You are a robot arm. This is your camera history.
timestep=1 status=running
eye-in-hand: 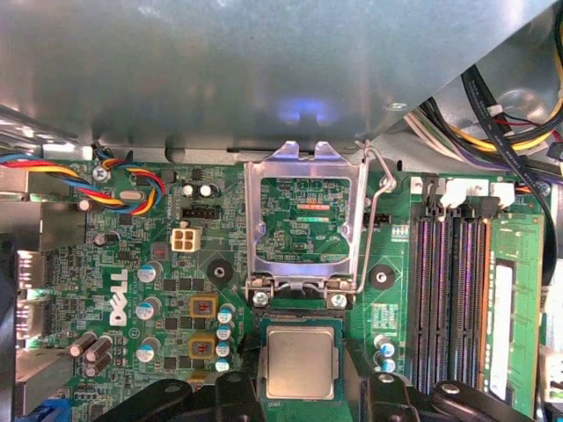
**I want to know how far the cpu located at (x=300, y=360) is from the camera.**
6.0 in

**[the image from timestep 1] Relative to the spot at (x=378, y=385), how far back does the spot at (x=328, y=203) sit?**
2.2 in

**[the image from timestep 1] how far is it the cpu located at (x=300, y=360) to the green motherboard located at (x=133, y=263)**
3.5 in

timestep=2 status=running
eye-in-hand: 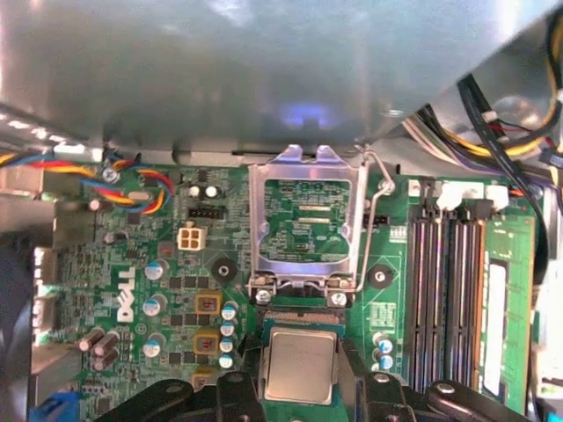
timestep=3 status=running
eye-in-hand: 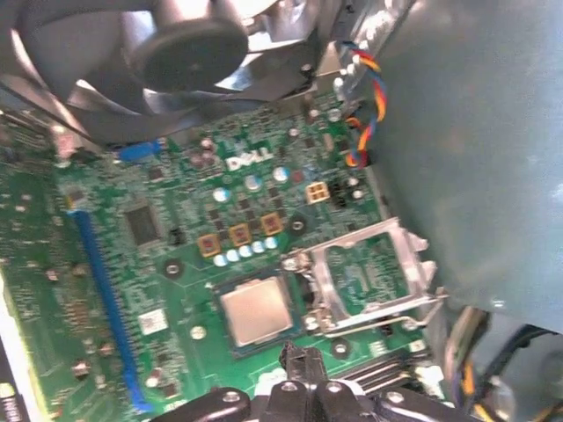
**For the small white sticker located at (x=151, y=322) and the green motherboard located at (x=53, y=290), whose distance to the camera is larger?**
the small white sticker

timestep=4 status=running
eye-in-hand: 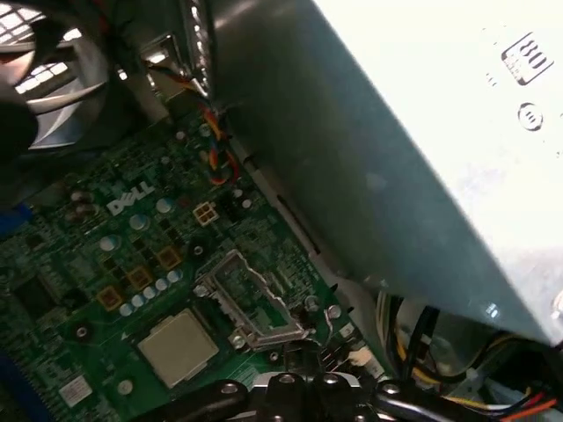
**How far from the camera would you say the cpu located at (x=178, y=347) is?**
7.4 in

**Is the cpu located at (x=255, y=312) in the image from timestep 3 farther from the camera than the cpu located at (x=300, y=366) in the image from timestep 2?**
yes

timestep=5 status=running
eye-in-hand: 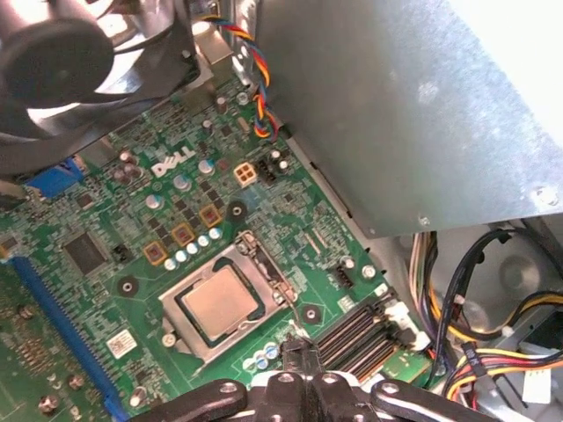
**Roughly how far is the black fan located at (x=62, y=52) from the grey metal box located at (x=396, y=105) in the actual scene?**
4.3 in

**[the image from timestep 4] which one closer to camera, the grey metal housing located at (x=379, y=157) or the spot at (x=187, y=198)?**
the grey metal housing located at (x=379, y=157)

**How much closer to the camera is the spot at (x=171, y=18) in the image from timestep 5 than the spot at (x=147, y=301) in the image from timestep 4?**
2.5 in

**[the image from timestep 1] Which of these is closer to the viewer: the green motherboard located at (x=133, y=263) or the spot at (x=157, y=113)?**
the spot at (x=157, y=113)

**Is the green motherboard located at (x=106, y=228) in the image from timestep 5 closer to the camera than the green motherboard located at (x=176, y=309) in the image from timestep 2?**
no

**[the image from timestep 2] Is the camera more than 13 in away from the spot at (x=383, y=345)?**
no

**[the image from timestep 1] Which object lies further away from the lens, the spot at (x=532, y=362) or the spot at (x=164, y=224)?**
the spot at (x=164, y=224)

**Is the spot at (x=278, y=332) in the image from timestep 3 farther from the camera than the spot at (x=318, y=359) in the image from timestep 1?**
yes

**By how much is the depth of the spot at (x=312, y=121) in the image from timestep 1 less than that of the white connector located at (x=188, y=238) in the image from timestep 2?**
1.7 in

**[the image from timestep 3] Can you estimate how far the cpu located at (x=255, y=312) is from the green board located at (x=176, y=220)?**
2.7 in

